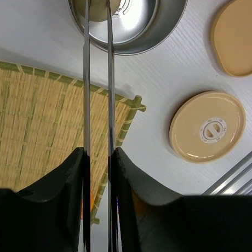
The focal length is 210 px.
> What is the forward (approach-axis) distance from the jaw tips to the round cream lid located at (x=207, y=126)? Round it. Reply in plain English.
Ignoring sideways offset, the round cream lid located at (x=207, y=126) is ahead of the fingertips along the tool axis by 12 centimetres.
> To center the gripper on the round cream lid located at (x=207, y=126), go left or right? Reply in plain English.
Measured against the claw, the round cream lid located at (x=207, y=126) lies right.
